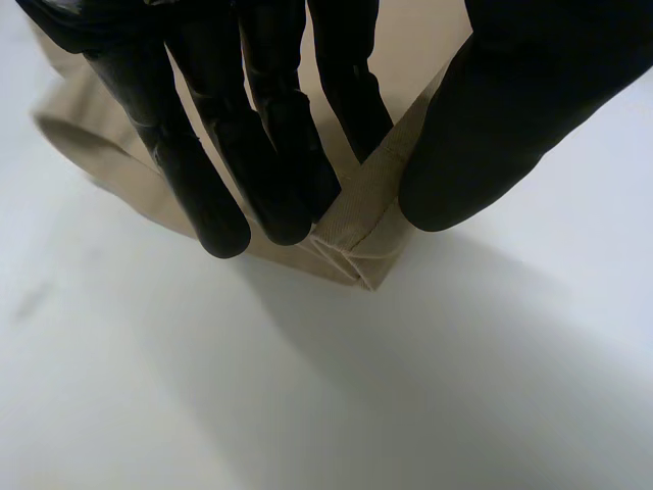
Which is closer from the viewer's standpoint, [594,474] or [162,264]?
[594,474]

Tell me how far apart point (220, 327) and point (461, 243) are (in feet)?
0.484

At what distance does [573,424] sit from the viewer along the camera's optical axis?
0.619ft

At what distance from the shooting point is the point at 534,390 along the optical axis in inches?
7.73

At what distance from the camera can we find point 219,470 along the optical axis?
0.206 meters

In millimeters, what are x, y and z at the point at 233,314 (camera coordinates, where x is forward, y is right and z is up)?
(236, -55, -39)

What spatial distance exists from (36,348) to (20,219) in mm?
101

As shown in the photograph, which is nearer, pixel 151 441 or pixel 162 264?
pixel 151 441

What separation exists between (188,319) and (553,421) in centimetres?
20.2

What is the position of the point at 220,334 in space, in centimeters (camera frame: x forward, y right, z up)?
(23.3, -6.2, -5.0)

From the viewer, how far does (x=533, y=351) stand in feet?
0.665

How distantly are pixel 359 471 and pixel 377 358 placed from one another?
0.055m

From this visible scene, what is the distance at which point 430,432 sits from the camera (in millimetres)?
196

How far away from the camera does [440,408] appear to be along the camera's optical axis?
0.655 ft

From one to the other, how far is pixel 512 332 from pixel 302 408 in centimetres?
11.7

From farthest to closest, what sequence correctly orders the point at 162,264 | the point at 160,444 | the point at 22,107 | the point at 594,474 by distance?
1. the point at 22,107
2. the point at 162,264
3. the point at 160,444
4. the point at 594,474

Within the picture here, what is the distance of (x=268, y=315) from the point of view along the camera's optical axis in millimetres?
232

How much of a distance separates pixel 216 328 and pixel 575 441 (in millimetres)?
193

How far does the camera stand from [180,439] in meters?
0.214

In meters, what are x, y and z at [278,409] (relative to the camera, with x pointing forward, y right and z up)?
(0.212, -0.026, -0.086)

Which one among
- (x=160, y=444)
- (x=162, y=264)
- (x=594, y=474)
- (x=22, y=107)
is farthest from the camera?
(x=22, y=107)

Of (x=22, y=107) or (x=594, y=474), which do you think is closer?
(x=594, y=474)

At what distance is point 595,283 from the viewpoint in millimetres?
211
